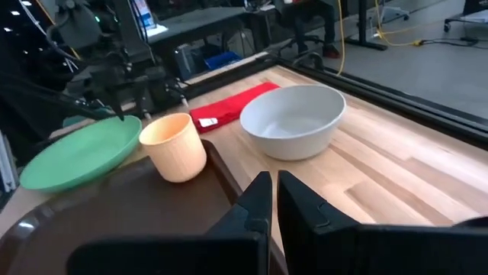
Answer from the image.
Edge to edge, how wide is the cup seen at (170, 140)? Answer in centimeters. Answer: 8.0 centimeters.
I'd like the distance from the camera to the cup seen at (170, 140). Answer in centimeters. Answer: 35.5 centimeters.
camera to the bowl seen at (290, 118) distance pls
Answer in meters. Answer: 0.482 meters.
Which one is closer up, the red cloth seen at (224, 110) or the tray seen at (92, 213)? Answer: The tray.
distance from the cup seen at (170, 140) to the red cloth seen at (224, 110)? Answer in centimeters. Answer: 24.3 centimeters.
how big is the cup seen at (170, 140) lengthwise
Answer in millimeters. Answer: 114 millimeters.
